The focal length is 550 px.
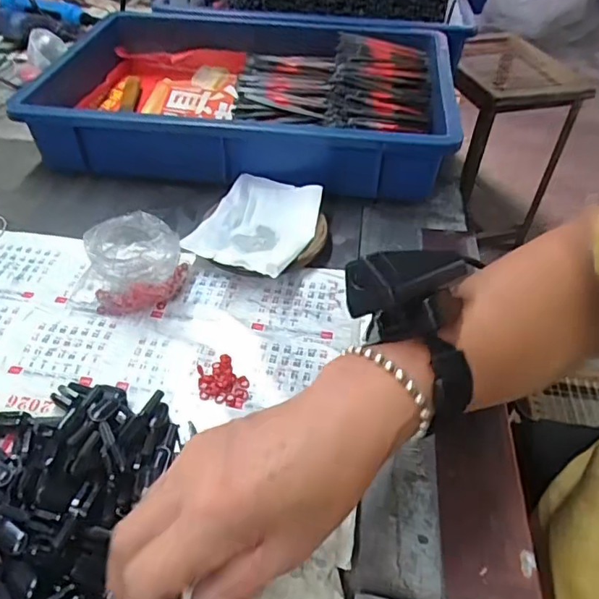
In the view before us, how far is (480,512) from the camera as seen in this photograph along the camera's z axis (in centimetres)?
33.3

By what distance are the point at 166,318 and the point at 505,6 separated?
2.533m

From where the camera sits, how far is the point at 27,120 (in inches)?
20.83

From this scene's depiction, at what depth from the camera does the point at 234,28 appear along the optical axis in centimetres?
71.1

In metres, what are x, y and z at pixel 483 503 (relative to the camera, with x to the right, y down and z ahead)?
(0.109, 0.121, 0.337)

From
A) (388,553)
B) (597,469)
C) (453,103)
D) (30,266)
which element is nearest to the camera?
(388,553)

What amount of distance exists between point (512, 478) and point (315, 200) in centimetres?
28.5

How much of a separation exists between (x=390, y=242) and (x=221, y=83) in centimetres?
37.5

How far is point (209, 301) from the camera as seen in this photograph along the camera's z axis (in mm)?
444

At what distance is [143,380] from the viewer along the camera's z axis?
0.389m

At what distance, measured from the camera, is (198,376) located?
39.0 cm

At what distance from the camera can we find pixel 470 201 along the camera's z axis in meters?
1.469

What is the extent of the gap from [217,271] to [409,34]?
0.420m

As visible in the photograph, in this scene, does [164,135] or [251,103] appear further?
[251,103]

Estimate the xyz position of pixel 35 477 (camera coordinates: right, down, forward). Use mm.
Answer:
(-154, 104, 321)

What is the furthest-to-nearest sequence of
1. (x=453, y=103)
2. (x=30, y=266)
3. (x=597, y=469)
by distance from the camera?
(x=453, y=103)
(x=30, y=266)
(x=597, y=469)

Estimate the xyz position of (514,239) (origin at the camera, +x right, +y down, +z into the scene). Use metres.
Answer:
(0.551, -0.156, 1.437)

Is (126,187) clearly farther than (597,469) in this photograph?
Yes

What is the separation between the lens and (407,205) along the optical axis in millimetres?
544

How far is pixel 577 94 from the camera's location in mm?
1150

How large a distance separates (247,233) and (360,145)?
0.127m

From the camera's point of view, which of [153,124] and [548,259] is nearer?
[548,259]

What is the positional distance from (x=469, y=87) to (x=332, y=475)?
1.191 metres
